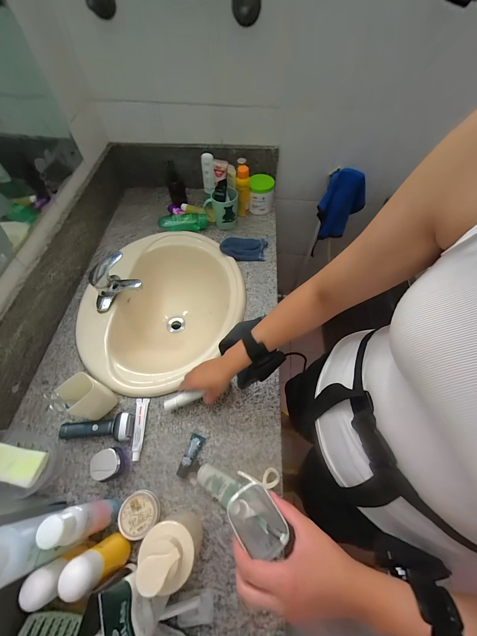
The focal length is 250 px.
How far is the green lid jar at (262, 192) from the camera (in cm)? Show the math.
Edge pixels: (262, 173), (262, 215)
Real span ~ 14.6 cm
Span in pixels = 215 - 173 = 42 px
Depth = focal length * real span / span in pixels = 250 * 14.6 / 42 = 86.9 cm
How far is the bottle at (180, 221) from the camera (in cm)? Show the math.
Edge pixels: (158, 222), (208, 222)
Real span ~ 17.2 cm
Span in pixels = 208 - 158 = 50 px
Depth = focal length * real span / span in pixels = 250 * 17.2 / 50 = 86.0 cm
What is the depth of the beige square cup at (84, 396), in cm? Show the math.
Edge pixels: (64, 382), (105, 416)
Real span ~ 10.9 cm
Span in pixels = sqrt((105 - 64)**2 + (416 - 382)**2) = 53 px
Depth = focal length * real span / span in pixels = 250 * 10.9 / 53 = 51.4 cm
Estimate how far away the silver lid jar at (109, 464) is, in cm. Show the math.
Edge pixels: (89, 464), (129, 464)
Real span ~ 7.9 cm
Span in pixels = 129 - 89 = 40 px
Depth = focal length * real span / span in pixels = 250 * 7.9 / 40 = 49.4 cm
